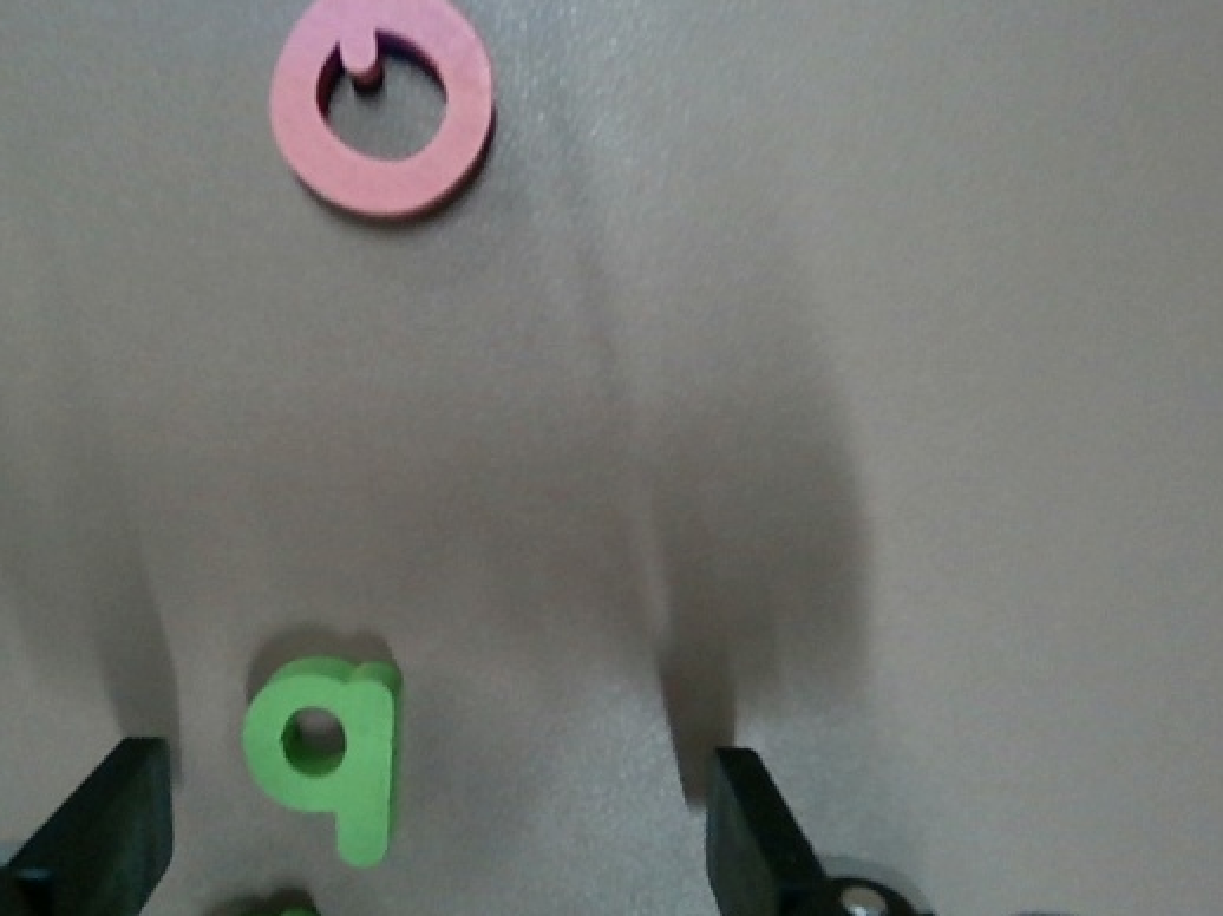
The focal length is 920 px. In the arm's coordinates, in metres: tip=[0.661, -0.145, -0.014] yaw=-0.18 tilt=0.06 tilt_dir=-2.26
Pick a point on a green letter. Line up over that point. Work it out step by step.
Green letter: pixel (329, 740)
Going straight down, the gripper lands at: (441, 790)
Offset right in the image ≈ -0.018 m
Offset up in the image ≈ 0.014 m
Image right, in the arm's axes = (cos(yaw), sin(yaw)) = (cos(-0.18), sin(-0.18)) = (0.984, -0.179)
Image up, in the arm's axes = (-sin(yaw), cos(yaw)) = (0.179, 0.984)
Move = offset right × image right + offset up × image up = -0.018 × (0.984, -0.179) + 0.014 × (0.179, 0.984) = (-0.015, 0.017) m
Target = tip + move = (0.661, -0.145) + (-0.015, 0.017) = (0.646, -0.128) m
Length of the move = √((-0.015)² + 0.017²) = 0.023 m
Lined up to begin with (within 0.02 m)? 0.023 ≥ 0.02, so no
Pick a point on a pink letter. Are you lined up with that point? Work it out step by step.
Pink letter: pixel (381, 95)
Going straight down, the gripper lands at: (441, 790)
Offset right in the image ≈ -0.005 m
Offset up in the image ≈ 0.118 m
Image right, in the arm's axes = (cos(yaw), sin(yaw)) = (cos(-0.18), sin(-0.18)) = (0.984, -0.179)
Image up, in the arm's axes = (-sin(yaw), cos(yaw)) = (0.179, 0.984)
Move = offset right × image right + offset up × image up = -0.005 × (0.984, -0.179) + 0.118 × (0.179, 0.984) = (0.016, 0.117) m
Target = tip + move = (0.661, -0.145) + (0.016, 0.117) = (0.677, -0.028) m
Length of the move = √(0.016² + 0.117²) = 0.118 m
Lined up (within 0.02 m)? 0.118 ≥ 0.02, so no
